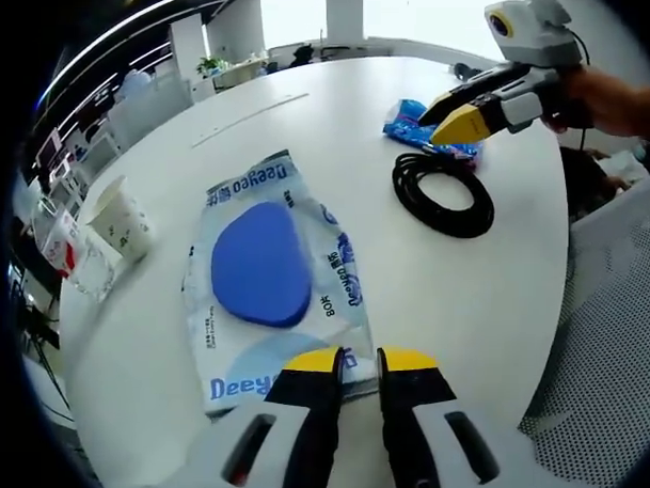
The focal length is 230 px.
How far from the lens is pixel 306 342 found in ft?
0.413

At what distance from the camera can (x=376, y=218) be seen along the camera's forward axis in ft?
0.615

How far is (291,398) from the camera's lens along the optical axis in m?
0.066

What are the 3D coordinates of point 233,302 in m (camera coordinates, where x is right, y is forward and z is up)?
(-0.064, 0.143, -0.039)

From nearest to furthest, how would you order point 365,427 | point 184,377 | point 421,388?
point 421,388 → point 365,427 → point 184,377

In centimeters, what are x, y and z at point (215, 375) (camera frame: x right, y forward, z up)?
(-7.7, 12.0, -8.5)

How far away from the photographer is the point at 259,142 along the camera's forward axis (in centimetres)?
30.7

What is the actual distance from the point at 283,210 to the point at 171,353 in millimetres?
153

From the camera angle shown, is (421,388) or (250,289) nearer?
(421,388)

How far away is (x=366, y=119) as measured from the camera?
0.325 metres

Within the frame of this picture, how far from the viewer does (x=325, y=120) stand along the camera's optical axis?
1.094 feet

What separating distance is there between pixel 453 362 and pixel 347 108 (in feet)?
1.369

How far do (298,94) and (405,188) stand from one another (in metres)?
0.445

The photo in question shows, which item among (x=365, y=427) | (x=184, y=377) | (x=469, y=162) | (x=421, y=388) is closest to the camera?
(x=421, y=388)

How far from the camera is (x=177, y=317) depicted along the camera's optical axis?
15.0 cm

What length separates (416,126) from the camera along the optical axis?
0.882 ft

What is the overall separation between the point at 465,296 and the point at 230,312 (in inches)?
6.56

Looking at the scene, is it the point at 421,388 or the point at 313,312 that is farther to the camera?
the point at 313,312

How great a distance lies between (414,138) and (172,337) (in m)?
0.338

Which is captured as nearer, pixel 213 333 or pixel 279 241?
pixel 213 333

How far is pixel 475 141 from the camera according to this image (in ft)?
0.432

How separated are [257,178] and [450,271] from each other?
7.64 inches

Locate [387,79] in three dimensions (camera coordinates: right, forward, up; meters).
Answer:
(0.175, 0.544, 0.512)
